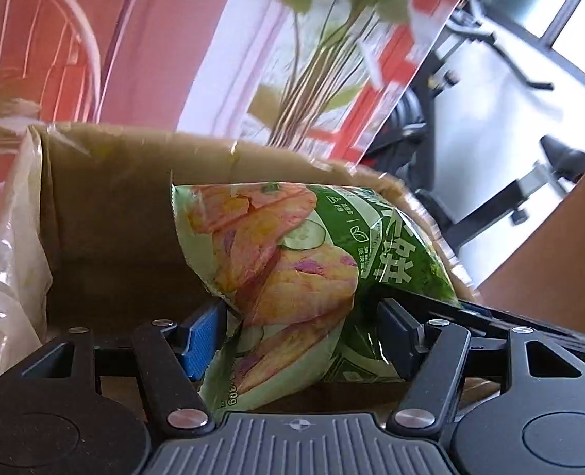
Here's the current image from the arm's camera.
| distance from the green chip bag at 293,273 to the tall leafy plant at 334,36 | 43.5 cm |
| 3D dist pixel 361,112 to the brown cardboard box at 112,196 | 48.3 cm |
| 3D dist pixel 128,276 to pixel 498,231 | 105.0 cm |
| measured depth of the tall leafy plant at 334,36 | 46.0 cm |
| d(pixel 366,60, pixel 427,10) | 13.8 cm |
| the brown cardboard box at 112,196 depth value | 23.5 cm |
